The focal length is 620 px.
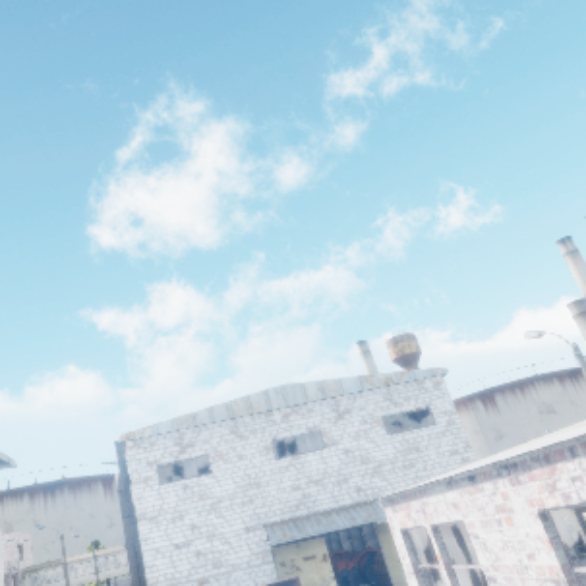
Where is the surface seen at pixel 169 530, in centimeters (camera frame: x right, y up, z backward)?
(-677, -1233, -3234)

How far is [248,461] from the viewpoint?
34446mm

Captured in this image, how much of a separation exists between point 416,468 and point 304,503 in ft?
21.2

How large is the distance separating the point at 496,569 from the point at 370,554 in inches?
1400

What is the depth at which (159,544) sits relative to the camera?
32027mm

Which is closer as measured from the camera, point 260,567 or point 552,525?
point 552,525

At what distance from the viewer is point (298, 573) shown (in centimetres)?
3235

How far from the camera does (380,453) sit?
3594 centimetres

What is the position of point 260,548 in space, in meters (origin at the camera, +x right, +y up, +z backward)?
(-2.12, -13.06, -32.92)

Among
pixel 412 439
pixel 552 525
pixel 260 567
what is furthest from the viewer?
pixel 412 439

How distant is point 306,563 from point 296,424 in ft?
22.9

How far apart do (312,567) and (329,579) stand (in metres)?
0.95

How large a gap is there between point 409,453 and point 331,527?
20.7 ft

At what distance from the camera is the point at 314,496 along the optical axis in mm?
34421

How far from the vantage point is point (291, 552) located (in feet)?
107

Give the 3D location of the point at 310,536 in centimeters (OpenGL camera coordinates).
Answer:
(40, -1195, -3204)

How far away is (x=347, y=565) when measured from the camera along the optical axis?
48.4 metres

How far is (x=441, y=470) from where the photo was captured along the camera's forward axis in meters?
36.2

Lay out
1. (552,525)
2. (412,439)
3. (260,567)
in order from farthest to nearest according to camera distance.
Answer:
1. (412,439)
2. (260,567)
3. (552,525)

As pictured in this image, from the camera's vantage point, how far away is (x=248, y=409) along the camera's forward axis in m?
35.2

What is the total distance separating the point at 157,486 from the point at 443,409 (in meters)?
16.6
